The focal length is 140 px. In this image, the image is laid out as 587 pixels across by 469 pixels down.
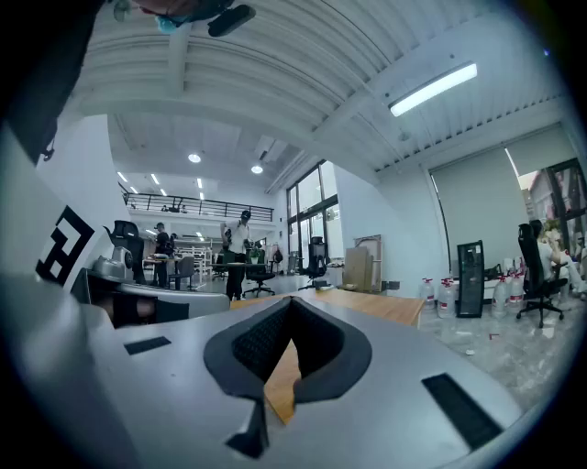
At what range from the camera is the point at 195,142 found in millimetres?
3951

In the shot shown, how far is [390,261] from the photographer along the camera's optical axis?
2.506 meters

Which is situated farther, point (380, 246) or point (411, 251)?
point (380, 246)

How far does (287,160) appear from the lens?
5691mm

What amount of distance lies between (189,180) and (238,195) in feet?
8.183

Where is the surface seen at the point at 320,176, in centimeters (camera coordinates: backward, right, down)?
(-510.9, 106.0, -213.2)

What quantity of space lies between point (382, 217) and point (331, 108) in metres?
2.397

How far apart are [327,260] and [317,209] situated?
1930mm

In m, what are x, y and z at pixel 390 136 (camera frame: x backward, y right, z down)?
(-1.820, 1.673, -1.629)

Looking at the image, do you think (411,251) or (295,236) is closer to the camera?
(411,251)

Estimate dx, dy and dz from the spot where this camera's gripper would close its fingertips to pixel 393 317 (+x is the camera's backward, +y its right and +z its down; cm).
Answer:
(-43.2, 51.4, 38.3)

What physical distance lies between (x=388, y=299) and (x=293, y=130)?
6.977 ft

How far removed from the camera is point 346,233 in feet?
11.820

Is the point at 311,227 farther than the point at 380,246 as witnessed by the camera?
Yes

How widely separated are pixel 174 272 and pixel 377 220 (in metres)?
4.832

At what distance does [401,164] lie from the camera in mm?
2383

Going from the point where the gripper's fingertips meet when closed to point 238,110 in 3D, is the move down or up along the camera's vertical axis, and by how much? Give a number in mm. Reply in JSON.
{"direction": "up", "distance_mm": 1449}

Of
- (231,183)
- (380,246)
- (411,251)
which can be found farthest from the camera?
(231,183)

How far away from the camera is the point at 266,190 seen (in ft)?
23.278

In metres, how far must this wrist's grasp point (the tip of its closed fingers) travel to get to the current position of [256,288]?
3.059

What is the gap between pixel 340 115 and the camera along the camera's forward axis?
1.413 metres

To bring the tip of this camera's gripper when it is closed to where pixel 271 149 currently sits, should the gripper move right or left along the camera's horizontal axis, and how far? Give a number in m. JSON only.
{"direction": "left", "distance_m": 0.850}

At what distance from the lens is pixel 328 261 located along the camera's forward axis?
175.69 inches

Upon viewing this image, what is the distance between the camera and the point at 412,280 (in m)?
2.060

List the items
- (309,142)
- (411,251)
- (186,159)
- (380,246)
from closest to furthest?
(309,142) < (411,251) < (380,246) < (186,159)

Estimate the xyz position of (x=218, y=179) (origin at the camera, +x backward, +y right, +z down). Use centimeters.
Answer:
(-571.2, -342.5, -235.8)

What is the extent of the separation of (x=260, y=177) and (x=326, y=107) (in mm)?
5860
